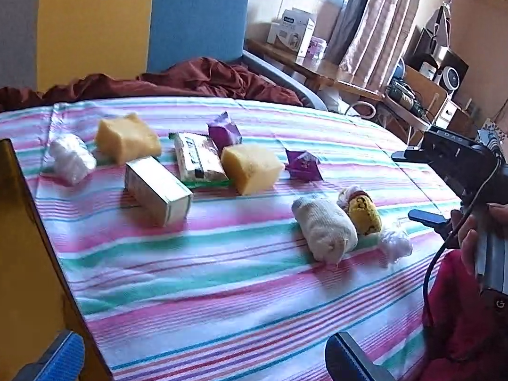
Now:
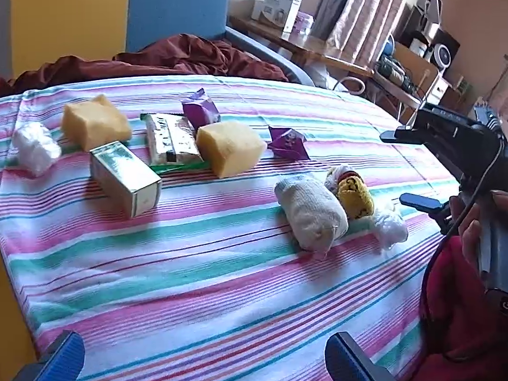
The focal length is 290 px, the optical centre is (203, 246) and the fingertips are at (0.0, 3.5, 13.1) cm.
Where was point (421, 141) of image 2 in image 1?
[427, 161]
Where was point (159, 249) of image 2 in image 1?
[188, 255]
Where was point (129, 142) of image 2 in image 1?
[160, 158]
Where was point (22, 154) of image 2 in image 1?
[59, 163]
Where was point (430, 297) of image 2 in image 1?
[432, 306]
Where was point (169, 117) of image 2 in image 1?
[196, 137]
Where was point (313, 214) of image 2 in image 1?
[326, 228]
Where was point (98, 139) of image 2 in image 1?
[131, 154]
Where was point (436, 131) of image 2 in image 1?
[441, 151]
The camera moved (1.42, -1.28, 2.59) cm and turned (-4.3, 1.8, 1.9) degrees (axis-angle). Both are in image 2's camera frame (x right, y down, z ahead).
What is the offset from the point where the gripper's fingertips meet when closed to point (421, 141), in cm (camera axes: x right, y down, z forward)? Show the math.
In image 1: (427, 161)
Lens distortion: too large to triangulate
Estimated depth ≈ 21.0 cm
Right of the camera ≈ 21.3 cm
Down from the camera ≈ -10.2 cm
From the fingertips = (right, down, depth) − fingertips = (21.3, -10.2, 21.0) − (0.0, 3.5, 13.1) = (21.3, -13.7, 7.9) cm
Between the fingers? no
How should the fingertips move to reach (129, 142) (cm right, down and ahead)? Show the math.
In image 1: (160, 158)
Lens distortion: too large to triangulate
Estimated depth ≈ 30.6 cm
Right of the camera ≈ -8.4 cm
Down from the camera ≈ -11.8 cm
From the fingertips = (right, down, depth) − fingertips = (-8.4, -11.8, 30.6) − (0.0, 3.5, 13.1) = (-8.4, -15.3, 17.5) cm
Between the fingers? no
